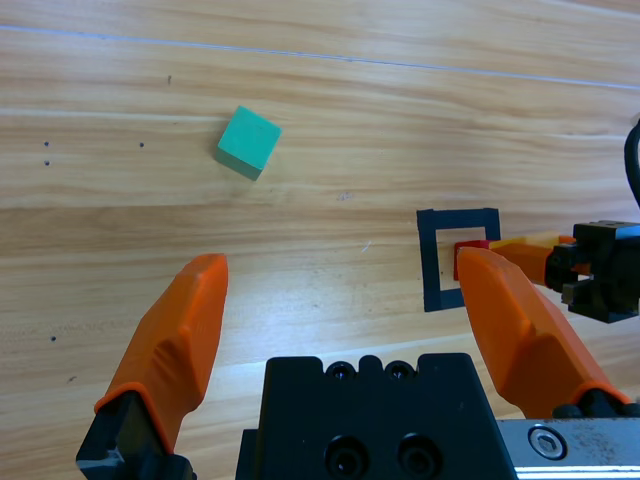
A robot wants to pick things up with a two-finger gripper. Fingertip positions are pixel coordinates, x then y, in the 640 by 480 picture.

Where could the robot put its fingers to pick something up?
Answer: [[213, 131], [277, 166]]

